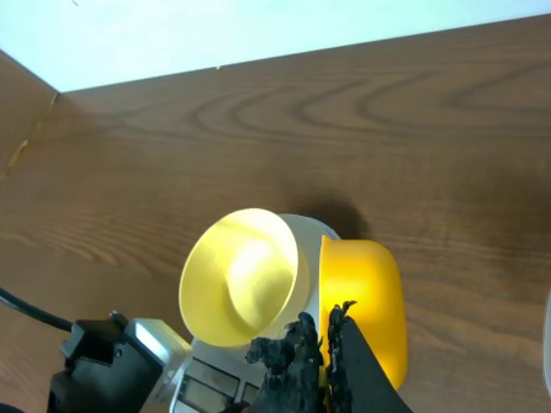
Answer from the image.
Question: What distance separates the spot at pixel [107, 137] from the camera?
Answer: 75.1 centimetres.

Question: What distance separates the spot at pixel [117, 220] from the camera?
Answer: 61.4 centimetres.

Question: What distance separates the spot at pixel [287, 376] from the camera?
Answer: 7.2 centimetres.

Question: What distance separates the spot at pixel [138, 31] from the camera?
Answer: 65.3 centimetres.

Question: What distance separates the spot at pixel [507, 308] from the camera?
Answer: 28.9 centimetres.

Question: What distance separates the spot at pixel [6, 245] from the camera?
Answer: 75.5 centimetres.

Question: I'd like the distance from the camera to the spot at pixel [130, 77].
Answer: 79.2 centimetres.

